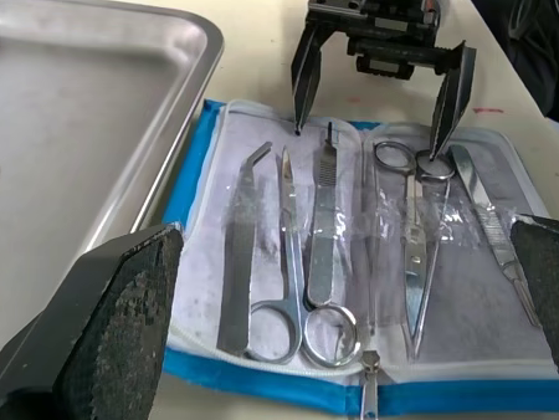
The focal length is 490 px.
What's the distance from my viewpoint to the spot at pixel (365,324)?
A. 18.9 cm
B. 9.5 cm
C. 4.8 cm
A
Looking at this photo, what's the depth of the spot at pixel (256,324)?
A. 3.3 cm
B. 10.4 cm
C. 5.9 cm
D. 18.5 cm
D
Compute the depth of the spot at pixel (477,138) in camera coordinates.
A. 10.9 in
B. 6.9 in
A
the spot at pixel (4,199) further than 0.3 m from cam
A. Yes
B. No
B
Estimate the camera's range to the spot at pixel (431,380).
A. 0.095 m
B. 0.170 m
B
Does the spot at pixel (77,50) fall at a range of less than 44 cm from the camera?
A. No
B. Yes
B
